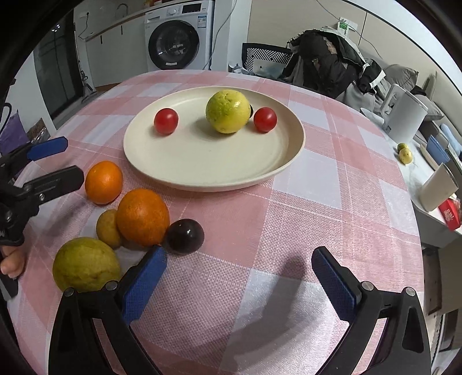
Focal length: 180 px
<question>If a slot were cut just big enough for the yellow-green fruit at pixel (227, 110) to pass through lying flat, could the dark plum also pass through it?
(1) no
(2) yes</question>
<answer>2</answer>
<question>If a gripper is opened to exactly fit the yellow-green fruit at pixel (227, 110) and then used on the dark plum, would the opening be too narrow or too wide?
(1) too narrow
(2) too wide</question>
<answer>2</answer>
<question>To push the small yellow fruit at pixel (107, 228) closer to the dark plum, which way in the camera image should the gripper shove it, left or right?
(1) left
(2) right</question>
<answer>2</answer>
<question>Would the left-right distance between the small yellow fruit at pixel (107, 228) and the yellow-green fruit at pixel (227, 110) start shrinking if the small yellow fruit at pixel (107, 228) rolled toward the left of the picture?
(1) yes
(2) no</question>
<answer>2</answer>
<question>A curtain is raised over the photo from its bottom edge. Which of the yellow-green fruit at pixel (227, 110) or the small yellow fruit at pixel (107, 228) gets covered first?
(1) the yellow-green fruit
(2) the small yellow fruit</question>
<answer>2</answer>
